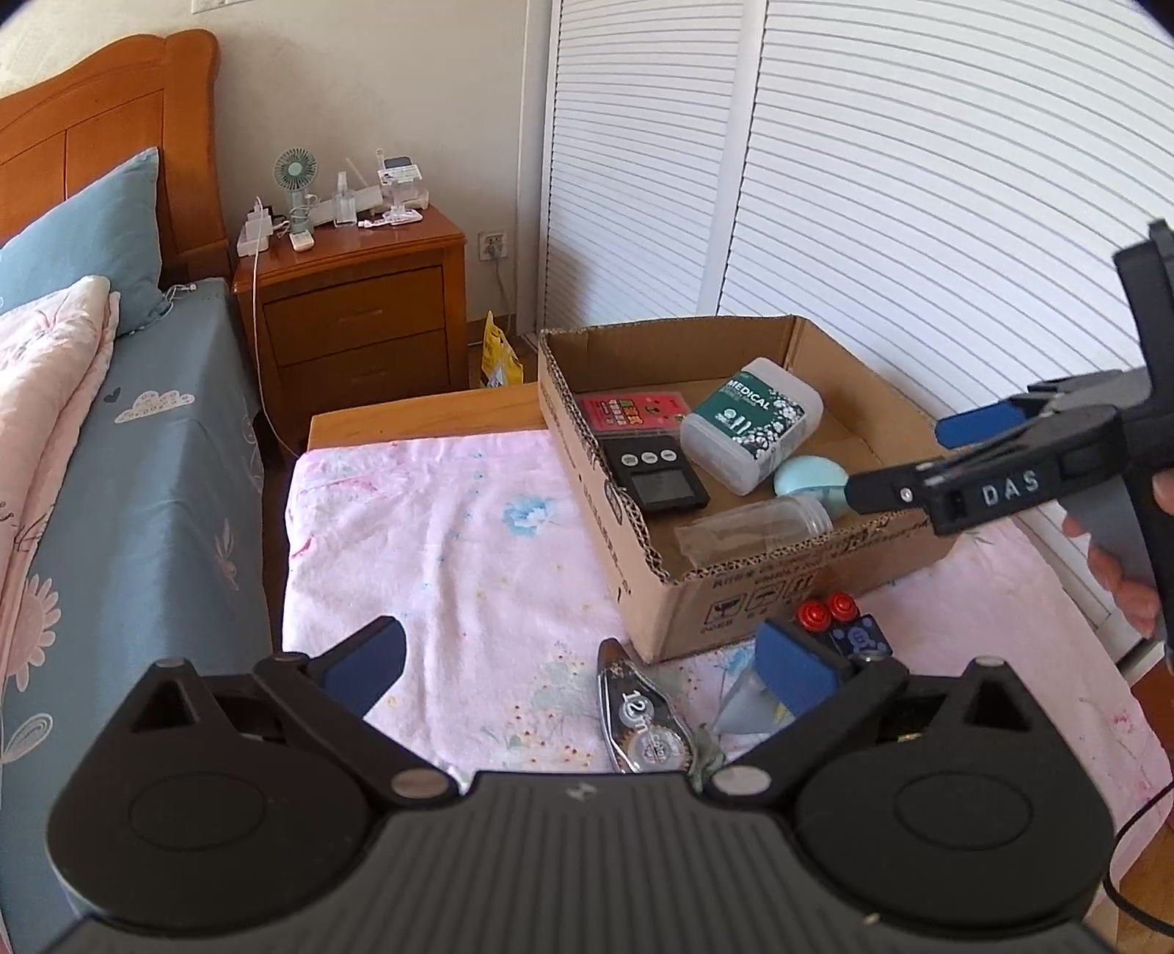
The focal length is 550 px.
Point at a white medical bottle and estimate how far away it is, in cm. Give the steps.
Location: (764, 412)
Opposite edges: (718, 389), (785, 458)
Span in pixels = √((785 − 718)² + (458 − 389)²) = 96 px
Physical span ≈ 6.4 cm
Distance from the camera = focal length × physical span / span in pixels = 550 × 6.4 / 96 = 36.7 cm
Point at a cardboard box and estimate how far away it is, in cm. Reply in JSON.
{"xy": [674, 607], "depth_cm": 24.0}
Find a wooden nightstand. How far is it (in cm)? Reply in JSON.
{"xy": [360, 319], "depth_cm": 101.4}
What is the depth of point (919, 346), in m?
0.55
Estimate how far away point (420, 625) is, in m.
0.29
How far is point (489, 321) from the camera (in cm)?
110.8
